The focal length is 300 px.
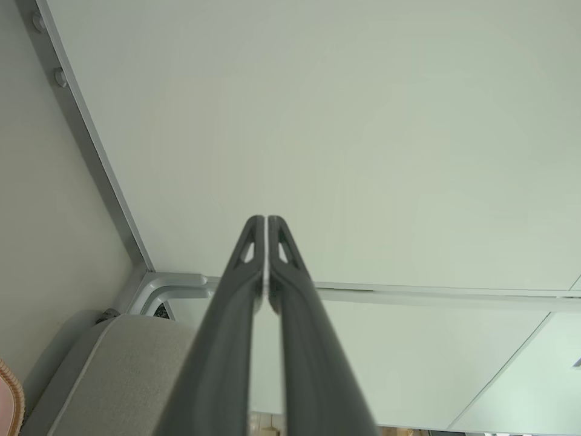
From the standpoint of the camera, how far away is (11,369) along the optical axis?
453mm

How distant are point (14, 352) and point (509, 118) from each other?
91.0cm

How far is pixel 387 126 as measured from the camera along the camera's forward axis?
1.723 feet

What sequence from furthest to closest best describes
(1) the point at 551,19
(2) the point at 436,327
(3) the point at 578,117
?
(2) the point at 436,327 → (3) the point at 578,117 → (1) the point at 551,19

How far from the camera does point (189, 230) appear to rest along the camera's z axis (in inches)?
28.53

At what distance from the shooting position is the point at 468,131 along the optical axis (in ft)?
1.68

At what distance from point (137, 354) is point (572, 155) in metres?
0.83

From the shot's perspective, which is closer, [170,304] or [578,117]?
[578,117]

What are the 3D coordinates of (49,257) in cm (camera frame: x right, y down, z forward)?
(-47.2, 7.9, 52.9)

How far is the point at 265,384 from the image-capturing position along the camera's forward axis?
1172 mm

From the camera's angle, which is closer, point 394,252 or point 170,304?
point 394,252

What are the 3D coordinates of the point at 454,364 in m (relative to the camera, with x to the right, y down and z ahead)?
(0.489, 0.438, 0.941)

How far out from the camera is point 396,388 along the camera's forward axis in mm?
1061

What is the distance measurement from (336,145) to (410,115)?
12.9 cm

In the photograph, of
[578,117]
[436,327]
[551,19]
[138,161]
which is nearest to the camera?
[551,19]

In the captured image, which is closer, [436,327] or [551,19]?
[551,19]

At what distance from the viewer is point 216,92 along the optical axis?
0.51 meters

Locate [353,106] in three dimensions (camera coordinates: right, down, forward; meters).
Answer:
(0.106, -0.188, 0.509)

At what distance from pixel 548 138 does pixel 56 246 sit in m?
0.90

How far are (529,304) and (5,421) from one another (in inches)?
40.35

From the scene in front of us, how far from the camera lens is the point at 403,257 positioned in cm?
71.5

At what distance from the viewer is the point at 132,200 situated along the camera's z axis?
68.1 cm

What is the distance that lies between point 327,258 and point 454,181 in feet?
1.04
